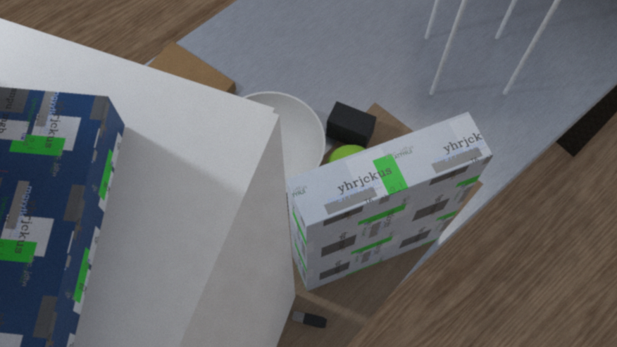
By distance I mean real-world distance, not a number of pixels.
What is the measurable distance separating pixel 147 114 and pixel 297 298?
534mm

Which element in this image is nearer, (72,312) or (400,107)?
(72,312)

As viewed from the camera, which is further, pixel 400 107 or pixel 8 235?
pixel 400 107

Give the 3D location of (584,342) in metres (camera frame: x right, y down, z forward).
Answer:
(0.743, 0.455, 1.712)

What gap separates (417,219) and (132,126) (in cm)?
44.8

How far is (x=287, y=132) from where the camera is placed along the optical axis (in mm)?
954

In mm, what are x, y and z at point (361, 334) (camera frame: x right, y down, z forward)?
(144, 436, 1719)

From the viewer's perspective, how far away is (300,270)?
851 mm

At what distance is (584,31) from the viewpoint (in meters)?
1.037

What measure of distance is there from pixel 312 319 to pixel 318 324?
0.42 inches

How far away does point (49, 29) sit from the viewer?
82.61 inches

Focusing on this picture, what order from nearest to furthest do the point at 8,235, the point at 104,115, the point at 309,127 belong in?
the point at 8,235 < the point at 104,115 < the point at 309,127

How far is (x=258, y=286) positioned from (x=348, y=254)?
26.4cm

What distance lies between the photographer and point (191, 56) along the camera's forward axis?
0.990m

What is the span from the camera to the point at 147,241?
1.154ft

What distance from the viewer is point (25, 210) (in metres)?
0.321

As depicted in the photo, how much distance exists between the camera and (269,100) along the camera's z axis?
36.65 inches

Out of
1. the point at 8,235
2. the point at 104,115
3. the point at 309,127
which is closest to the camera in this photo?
the point at 8,235

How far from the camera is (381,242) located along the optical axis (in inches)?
30.87

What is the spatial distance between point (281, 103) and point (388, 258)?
0.272m

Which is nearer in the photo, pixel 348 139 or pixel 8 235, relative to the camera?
pixel 8 235

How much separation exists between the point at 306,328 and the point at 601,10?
0.713 m

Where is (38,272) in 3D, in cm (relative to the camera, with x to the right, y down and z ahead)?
(-13.1, 4.8, 30.8)
